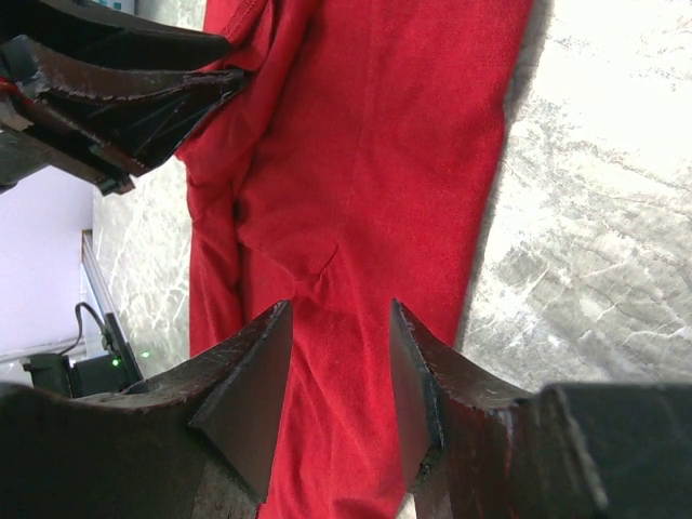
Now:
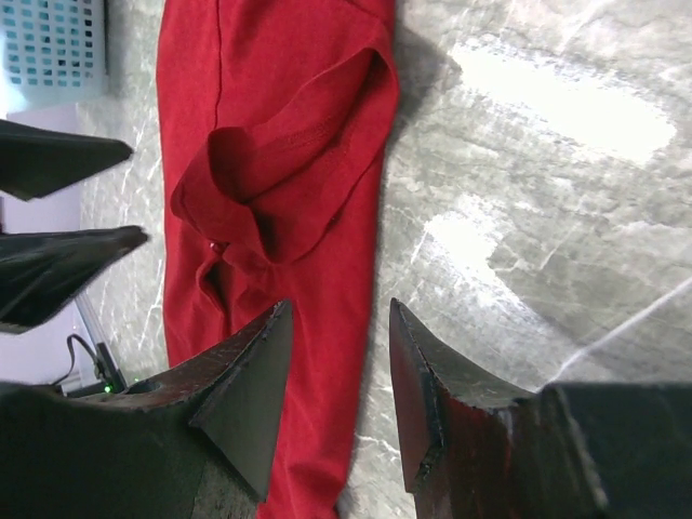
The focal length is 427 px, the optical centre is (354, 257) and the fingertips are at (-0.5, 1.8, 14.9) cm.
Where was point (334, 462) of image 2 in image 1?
[387, 500]
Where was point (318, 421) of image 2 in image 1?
[376, 459]
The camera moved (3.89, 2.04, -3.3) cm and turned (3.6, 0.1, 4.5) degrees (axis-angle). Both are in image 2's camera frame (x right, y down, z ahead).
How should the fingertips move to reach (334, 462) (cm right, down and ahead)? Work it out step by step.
In image 1: (387, 500)
Lens distortion: small
Without the rotation = (387, 500) rotated by (-3.6, -0.1, -4.5) degrees = (408, 533)
Shift in x = 408 − 334 = 74 px
Pixels from centre = 408 − 354 = 54 px
Depth = (focal length × move right − pixels from centre × move ahead) ÷ shift = (427 × 3.89 − 54 × (-3.3)) ÷ 74 = (1661.03 − (-178.2)) ÷ 74 = 1839.23 ÷ 74 = 24.9 cm
Right of the camera = (x − centre x) × depth ÷ focal length = (334 − 354) × 24.9 ÷ 427 = -1.2 cm
Down from the camera = (y − centre y) × depth ÷ focal length = (462 − 257) × 24.9 ÷ 427 = 12.0 cm
Offset = (right, down, depth) − fingertips = (-1.2, 12.0, 24.9) − (-0.5, 1.8, 14.9) = (-0.7, 10.2, 10.0) cm
Would closing now pinch that exact spot? no
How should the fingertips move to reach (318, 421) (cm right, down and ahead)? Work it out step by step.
In image 1: (376, 459)
Lens distortion: small
Without the rotation = (376, 459) rotated by (-3.6, -0.1, -4.5) degrees = (393, 490)
Shift in x = 393 − 318 = 75 px
Pixels from centre = 393 − 354 = 39 px
Depth = (focal length × move right − pixels from centre × move ahead) ÷ shift = (427 × 3.89 − 39 × (-3.3)) ÷ 75 = (1661.03 − (-128.7)) ÷ 75 = 1789.73 ÷ 75 = 23.9 cm
Right of the camera = (x − centre x) × depth ÷ focal length = (318 − 354) × 23.9 ÷ 427 = -2.0 cm
Down from the camera = (y − centre y) × depth ÷ focal length = (421 − 257) × 23.9 ÷ 427 = 9.2 cm
Offset = (right, down, depth) − fingertips = (-2.0, 9.2, 23.9) − (-0.5, 1.8, 14.9) = (-1.5, 7.4, 9.0) cm
Would closing now pinch that exact spot? no
